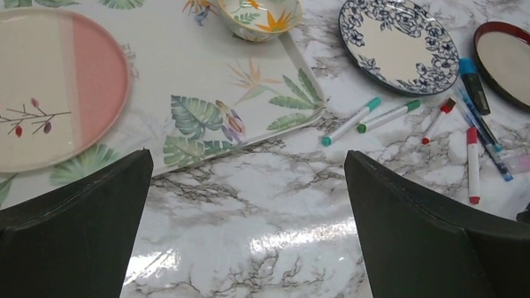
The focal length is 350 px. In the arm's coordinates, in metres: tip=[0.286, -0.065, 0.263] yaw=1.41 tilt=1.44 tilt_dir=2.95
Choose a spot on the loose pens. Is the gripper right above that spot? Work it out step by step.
Loose pens: at (388, 116)
Where the gripper would land: (198, 258)
Offset right in the picture ≈ 0.250 m
Offset up in the picture ≈ 0.197 m
Picture right, in the arm's axes = (cos(yaw), sin(yaw)) = (cos(1.41), sin(1.41)) = (0.160, 0.987)
Picture up, in the arm's axes = (-sin(yaw), cos(yaw)) = (-0.987, 0.160)
Move = offset right × picture right + offset up × picture up = 0.250 × (0.160, 0.987) + 0.197 × (-0.987, 0.160) = (-0.154, 0.278) m
Target = tip + move = (0.286, -0.065) + (-0.154, 0.278) = (0.132, 0.213) m
Distance to move = √((-0.154)² + 0.278²) = 0.318 m
Lined up (within 0.02 m)? 0.318 ≥ 0.02, so no
